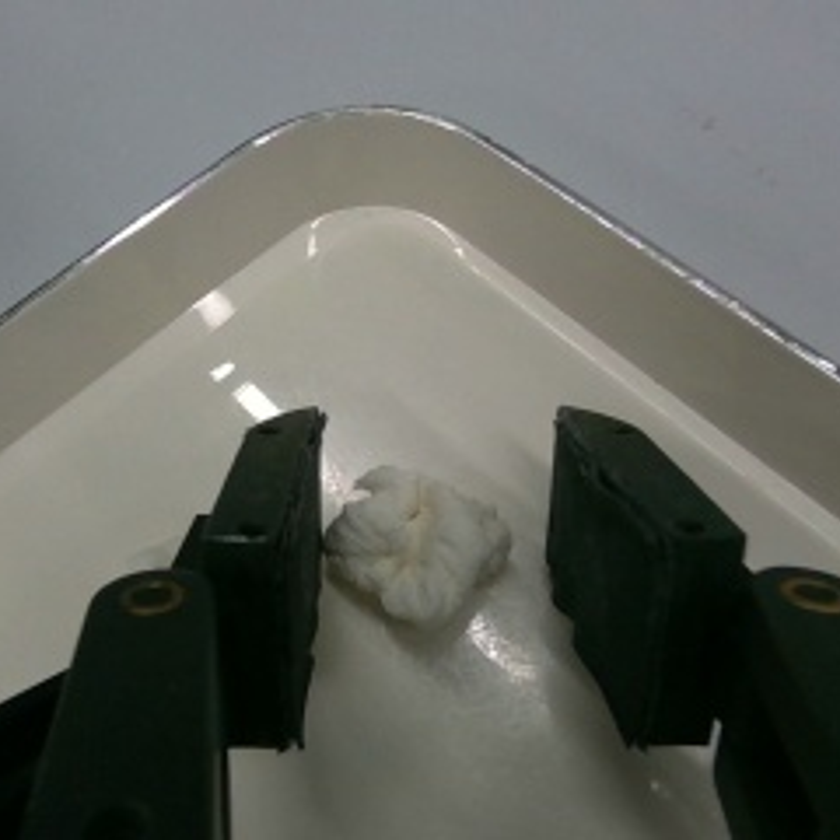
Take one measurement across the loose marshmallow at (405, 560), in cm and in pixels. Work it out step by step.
Real size ≈ 1.7 cm
Opposite edges: (379, 600), (453, 490)
Size in pixels = sqrt((453 - 379)^2 + (600 - 490)^2) = 133 px
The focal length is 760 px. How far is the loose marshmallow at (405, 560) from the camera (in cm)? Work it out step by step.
Distance = focal length * real size / size in pixels = 760 * 1.7 / 133 = 9.7 cm
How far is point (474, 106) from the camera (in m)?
0.158
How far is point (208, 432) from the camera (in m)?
0.127
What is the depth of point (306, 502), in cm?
8.3
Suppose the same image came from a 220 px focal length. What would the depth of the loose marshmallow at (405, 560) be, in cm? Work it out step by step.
Distance = focal length * real size / size in pixels = 220 * 1.7 / 133 = 2.8 cm
